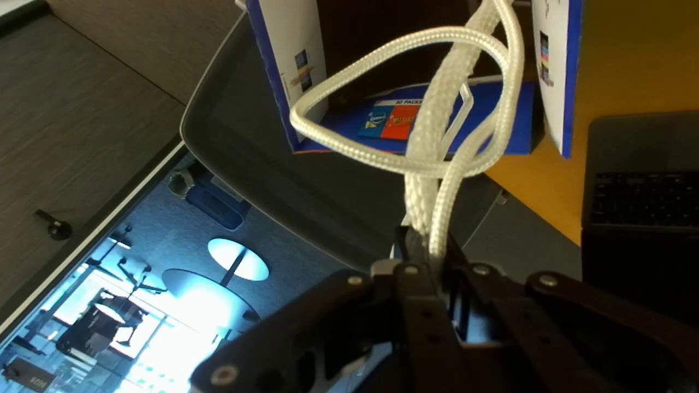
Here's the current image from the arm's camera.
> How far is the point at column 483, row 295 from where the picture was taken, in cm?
11.3 cm.
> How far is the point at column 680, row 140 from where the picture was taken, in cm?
50.7 cm.
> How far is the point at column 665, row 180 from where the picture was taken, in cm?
54.7 cm.
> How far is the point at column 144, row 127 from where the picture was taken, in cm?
214.5 cm.
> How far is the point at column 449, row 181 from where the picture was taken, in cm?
14.6 cm.
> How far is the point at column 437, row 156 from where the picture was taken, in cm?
15.2 cm.
